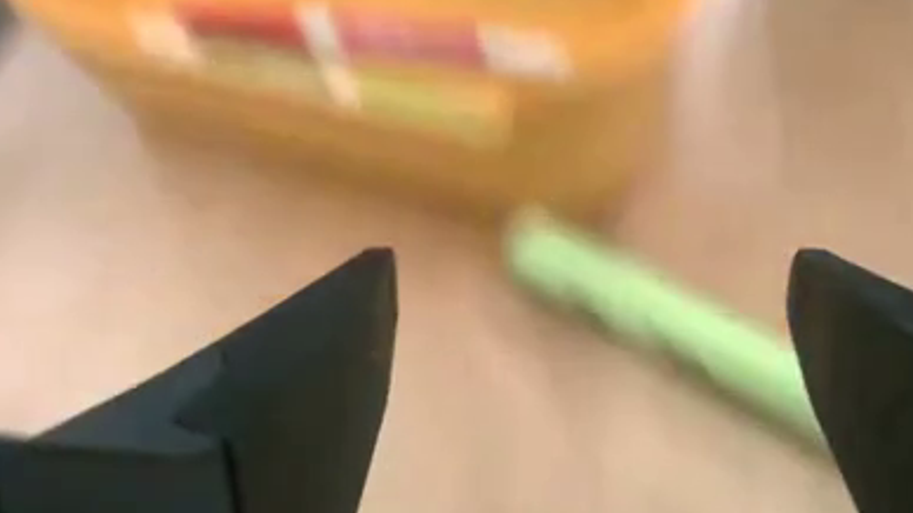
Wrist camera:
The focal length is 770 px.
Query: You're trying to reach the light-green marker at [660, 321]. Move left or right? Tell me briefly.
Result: Should be right.
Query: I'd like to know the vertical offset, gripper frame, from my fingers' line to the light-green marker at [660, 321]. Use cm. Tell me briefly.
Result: Roughly 4.6 cm down.
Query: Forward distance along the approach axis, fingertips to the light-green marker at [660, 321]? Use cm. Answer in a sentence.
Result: I'd say 7.0 cm.
